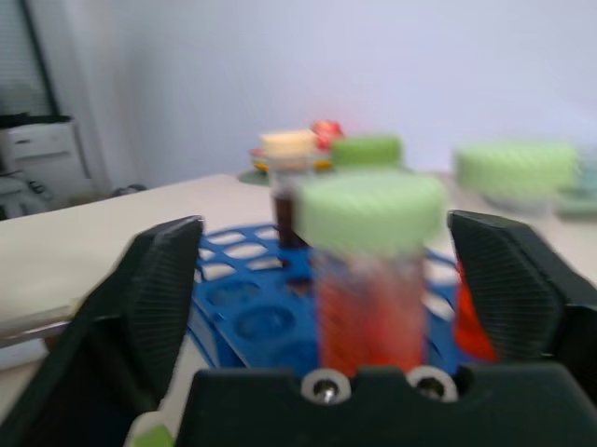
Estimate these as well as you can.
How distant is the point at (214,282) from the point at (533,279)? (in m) 0.167 metres.
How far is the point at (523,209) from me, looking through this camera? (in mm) 97 millimetres.
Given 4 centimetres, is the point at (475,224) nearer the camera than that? No.
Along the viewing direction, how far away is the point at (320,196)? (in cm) 8.7 centimetres.
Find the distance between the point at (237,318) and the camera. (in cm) 16.8 centimetres.
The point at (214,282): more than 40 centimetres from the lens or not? No.
